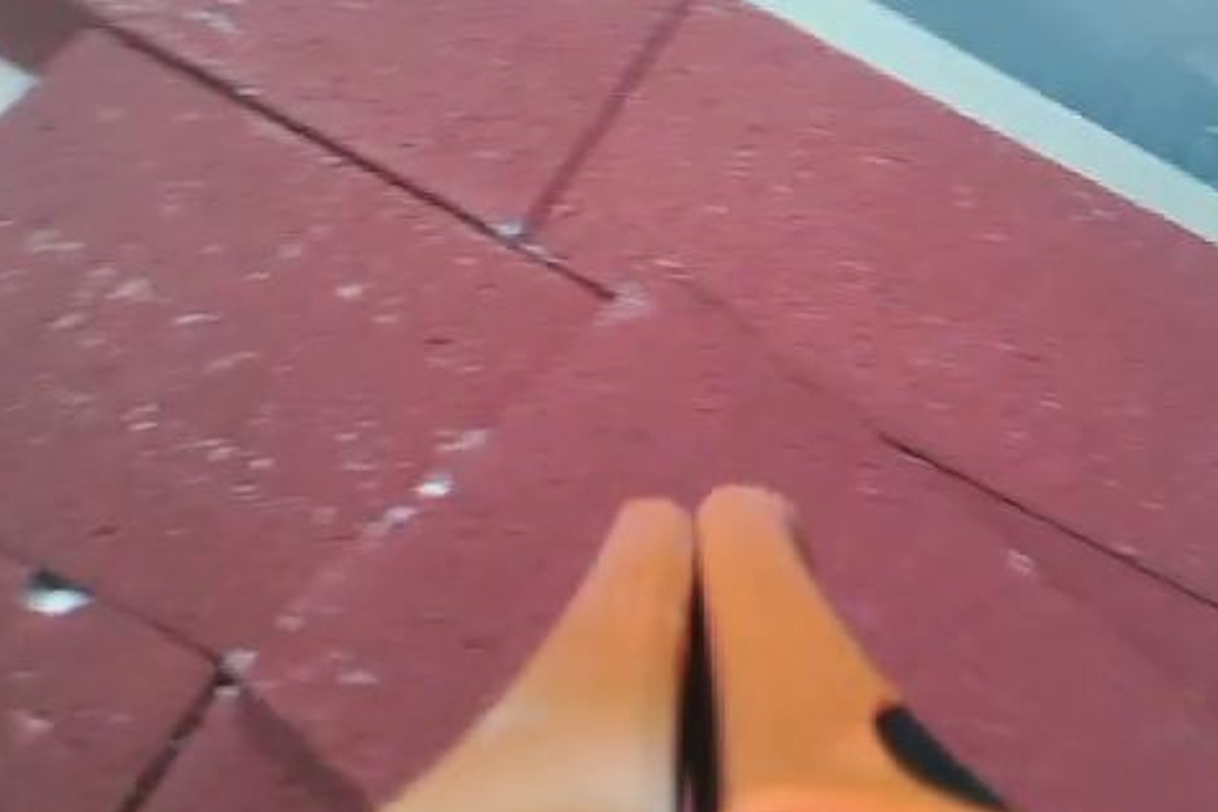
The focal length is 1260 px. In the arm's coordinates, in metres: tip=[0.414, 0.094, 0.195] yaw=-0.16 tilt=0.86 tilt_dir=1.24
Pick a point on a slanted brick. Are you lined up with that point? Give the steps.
Slanted brick: pixel (530, 461)
Going straight down, the gripper lands at: (524, 780)
Error right in the image ≈ -0.009 m
Error up in the image ≈ 0.053 m
Image right, in the arm's axes = (cos(yaw), sin(yaw)) = (cos(-0.16), sin(-0.16)) = (0.987, -0.159)
Image up, in the arm's axes = (-sin(yaw), cos(yaw)) = (0.159, 0.987)
Move = error right × image right + error up × image up = -0.009 × (0.987, -0.159) + 0.053 × (0.159, 0.987) = (0.000, 0.054) m
Target = tip + move = (0.414, 0.094) + (0.000, 0.054) = (0.414, 0.148) m
Length of the move = √(0.000² + 0.054²) = 0.054 m
Lined up (within 0.02 m)? 0.054 ≥ 0.02, so no
